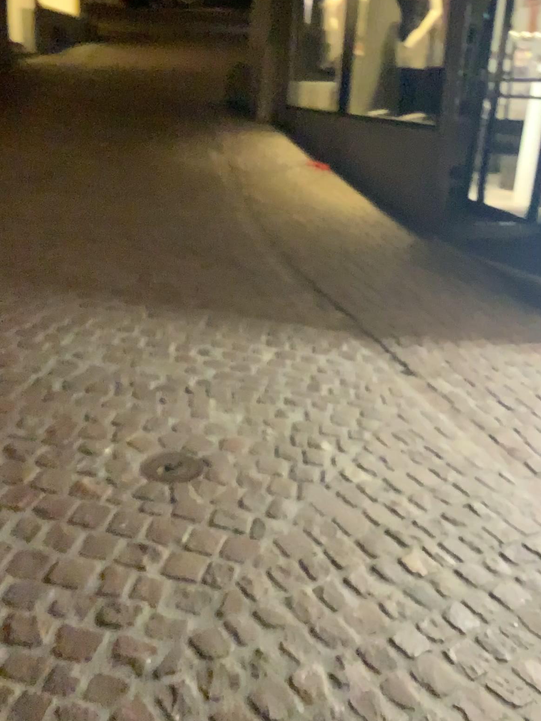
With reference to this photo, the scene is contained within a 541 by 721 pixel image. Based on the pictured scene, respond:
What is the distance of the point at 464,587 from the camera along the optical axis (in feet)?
6.61

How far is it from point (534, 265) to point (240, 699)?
3.83 metres

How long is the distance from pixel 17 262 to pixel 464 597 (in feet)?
9.22

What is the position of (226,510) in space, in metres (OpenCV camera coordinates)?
(-0.13, 0.43, 2.15)

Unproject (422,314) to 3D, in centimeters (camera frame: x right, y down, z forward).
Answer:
(80, -24, 395)

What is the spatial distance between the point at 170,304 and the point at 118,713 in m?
2.37

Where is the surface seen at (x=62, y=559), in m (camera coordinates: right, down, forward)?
(-0.51, 0.49, 1.86)

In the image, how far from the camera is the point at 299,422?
8.92 feet

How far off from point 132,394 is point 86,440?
0.36 metres

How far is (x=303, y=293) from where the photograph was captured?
13.3 feet

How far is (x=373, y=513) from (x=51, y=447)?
1003 mm

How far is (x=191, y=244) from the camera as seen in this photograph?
4.56m

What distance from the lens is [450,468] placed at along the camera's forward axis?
259cm

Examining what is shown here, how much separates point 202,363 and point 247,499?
953 millimetres

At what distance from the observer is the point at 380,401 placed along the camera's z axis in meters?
2.99

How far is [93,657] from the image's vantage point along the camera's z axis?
159cm

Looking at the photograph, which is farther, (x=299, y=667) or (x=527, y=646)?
(x=527, y=646)

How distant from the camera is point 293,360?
3.25m

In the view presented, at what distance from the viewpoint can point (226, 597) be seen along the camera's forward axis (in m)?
1.83

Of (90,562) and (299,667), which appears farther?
(90,562)
